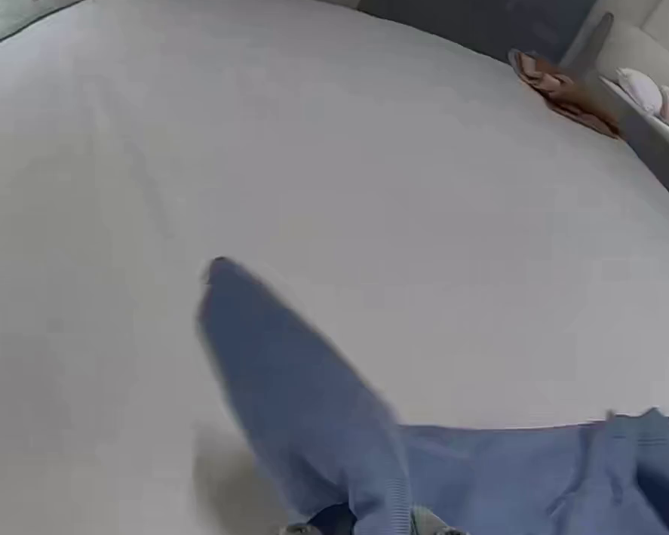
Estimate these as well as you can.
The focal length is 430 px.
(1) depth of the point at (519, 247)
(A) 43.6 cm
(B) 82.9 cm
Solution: (A)
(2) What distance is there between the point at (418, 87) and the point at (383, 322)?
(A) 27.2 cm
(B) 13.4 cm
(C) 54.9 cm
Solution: (C)
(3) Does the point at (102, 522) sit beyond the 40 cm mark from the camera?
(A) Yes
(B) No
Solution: (B)
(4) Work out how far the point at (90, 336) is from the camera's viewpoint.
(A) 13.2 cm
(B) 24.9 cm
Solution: (B)
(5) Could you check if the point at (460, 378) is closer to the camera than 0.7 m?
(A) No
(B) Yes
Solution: (B)
